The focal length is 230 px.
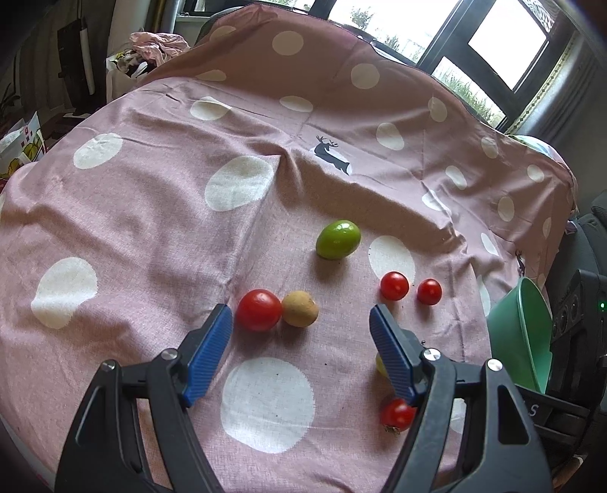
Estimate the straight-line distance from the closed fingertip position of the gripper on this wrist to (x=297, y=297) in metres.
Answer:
0.027

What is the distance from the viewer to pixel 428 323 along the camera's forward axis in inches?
8.44

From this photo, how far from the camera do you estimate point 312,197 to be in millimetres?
242

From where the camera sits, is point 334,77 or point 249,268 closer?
point 249,268

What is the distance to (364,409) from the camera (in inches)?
5.63

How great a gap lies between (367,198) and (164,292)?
221mm

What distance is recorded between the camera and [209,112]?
0.275 meters

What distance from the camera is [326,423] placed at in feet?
0.424

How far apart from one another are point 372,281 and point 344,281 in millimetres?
33

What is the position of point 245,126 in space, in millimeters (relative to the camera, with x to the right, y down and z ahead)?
(-78, -160, 271)

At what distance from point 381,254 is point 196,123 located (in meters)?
0.288

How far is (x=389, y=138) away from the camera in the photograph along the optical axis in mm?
406

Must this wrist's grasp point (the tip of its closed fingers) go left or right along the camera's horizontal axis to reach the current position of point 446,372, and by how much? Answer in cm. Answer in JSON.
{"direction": "right", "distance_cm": 5.1}

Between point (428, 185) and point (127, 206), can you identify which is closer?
point (127, 206)

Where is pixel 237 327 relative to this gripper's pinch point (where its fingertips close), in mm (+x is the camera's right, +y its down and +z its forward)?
(-46, 19, 18)

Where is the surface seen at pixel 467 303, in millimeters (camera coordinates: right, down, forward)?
(194, 66, 221)

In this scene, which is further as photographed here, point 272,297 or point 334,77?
point 334,77

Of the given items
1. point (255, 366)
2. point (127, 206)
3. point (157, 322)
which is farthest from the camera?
point (127, 206)

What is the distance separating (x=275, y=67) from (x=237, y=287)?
47.6 centimetres

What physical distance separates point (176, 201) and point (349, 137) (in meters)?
0.314

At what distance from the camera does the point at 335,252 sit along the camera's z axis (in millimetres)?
202

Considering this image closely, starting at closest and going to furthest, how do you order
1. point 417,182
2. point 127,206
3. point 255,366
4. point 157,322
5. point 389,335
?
1. point 389,335
2. point 157,322
3. point 255,366
4. point 127,206
5. point 417,182

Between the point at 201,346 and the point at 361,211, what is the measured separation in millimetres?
221

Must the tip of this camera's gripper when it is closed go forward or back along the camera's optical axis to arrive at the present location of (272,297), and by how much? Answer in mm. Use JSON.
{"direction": "forward", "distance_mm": 22}

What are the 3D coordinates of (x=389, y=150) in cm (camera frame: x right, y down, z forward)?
(16.2, -18.6, 39.7)

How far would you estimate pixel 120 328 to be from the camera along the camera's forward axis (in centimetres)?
9.9

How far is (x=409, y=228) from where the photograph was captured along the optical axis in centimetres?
26.8
